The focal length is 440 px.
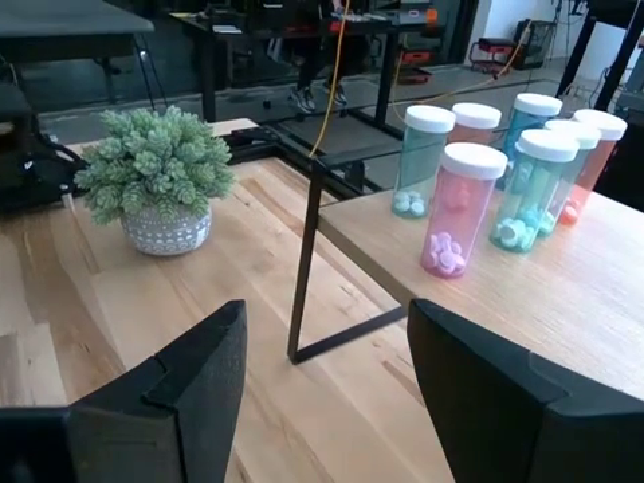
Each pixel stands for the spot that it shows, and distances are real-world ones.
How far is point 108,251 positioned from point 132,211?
90 mm

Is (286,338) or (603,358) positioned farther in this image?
(286,338)

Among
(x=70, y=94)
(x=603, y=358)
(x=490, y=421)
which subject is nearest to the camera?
(x=490, y=421)

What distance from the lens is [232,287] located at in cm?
42.0

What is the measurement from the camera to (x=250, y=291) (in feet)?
1.375

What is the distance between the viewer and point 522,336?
0.629 ft

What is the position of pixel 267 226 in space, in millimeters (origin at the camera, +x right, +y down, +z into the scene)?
(-66, -19, 520)

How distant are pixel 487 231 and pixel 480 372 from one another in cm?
20.4

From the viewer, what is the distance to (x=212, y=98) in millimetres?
2565

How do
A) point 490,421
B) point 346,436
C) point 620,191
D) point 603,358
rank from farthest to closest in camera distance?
point 620,191 → point 346,436 → point 603,358 → point 490,421

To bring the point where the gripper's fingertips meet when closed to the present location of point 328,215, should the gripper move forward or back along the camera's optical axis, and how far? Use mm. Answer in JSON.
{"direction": "forward", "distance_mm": 153}

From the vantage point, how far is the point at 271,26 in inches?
85.17

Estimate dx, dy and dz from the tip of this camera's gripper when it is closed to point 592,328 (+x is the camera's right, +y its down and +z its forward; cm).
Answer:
(11.7, 2.0, 9.1)

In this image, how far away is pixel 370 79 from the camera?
12.262 feet

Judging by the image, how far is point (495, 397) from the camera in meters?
0.071

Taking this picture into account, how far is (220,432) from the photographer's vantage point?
7.8cm

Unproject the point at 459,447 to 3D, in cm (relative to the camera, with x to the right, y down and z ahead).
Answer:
(2.6, 3.9, 8.3)

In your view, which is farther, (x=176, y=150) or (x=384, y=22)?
(x=384, y=22)

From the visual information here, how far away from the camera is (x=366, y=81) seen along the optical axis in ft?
12.184

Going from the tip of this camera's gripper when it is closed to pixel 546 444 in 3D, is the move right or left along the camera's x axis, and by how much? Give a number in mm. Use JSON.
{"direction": "right", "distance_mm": 27}

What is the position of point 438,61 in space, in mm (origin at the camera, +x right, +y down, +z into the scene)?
(1317, -2066, 5068)

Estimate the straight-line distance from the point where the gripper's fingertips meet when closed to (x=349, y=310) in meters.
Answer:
0.303

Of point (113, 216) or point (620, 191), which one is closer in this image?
point (113, 216)

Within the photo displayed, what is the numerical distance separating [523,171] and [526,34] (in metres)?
5.605

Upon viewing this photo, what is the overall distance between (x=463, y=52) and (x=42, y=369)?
218.66 inches

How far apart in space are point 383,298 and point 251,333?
134mm

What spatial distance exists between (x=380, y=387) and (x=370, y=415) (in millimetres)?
27
